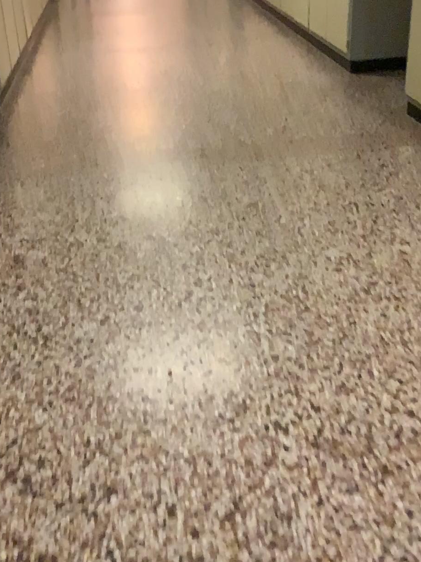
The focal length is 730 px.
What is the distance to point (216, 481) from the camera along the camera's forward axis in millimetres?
1896

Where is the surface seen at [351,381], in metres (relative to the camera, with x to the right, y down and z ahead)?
(0.43, 0.30, 2.25)

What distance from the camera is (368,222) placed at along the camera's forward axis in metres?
3.24

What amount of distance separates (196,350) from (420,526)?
914 mm

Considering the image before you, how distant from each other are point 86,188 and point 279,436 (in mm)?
2037

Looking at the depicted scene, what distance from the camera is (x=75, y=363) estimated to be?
93.1 inches

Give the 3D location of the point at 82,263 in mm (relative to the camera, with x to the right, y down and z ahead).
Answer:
(-522, -70, 2975)

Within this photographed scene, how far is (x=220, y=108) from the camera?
4.82 m

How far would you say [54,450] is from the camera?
2.00 metres

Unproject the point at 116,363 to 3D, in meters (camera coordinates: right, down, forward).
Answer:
(-0.30, 0.26, 2.36)

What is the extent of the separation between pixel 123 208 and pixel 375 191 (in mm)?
1216

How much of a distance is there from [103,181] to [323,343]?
176cm

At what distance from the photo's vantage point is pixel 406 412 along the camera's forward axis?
2.12 m

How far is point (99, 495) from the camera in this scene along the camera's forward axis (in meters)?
1.86

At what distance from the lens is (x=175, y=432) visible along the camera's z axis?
206cm

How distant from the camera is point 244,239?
10.3ft
